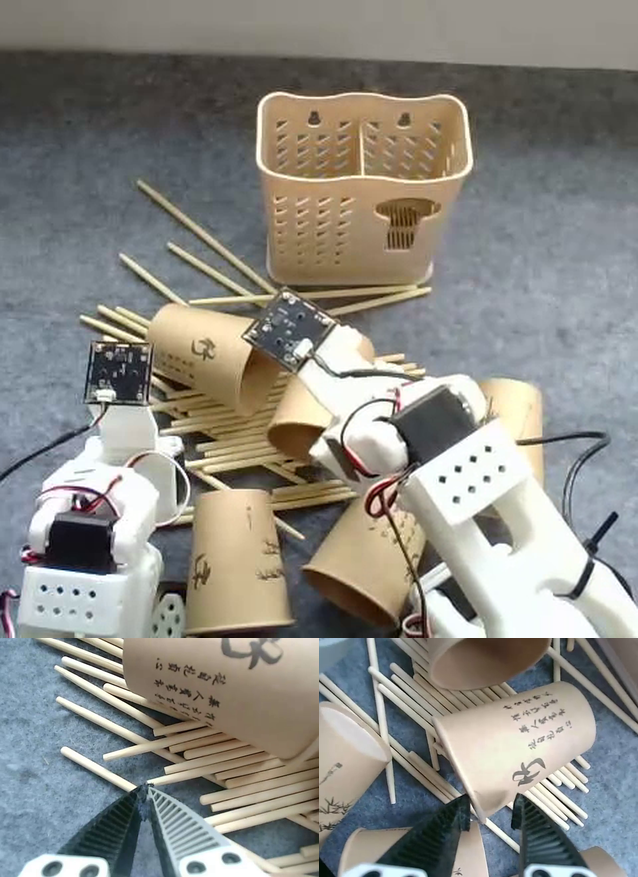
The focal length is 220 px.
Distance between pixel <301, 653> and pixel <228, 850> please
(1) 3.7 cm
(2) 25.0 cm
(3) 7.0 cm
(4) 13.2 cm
(3) 7.0 cm
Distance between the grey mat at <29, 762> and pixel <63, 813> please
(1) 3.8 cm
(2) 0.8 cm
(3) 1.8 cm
(1) 3.8 cm
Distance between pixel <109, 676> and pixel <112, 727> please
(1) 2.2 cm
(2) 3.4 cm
(2) 3.4 cm
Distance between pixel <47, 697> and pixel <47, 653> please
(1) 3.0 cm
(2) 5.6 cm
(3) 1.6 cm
(1) 3.0 cm
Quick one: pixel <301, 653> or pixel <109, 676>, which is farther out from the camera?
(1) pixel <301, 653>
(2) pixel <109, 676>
(2) pixel <109, 676>
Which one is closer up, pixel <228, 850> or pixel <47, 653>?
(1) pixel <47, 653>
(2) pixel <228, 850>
(2) pixel <228, 850>
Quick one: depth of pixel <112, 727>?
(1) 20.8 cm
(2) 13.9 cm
(2) 13.9 cm
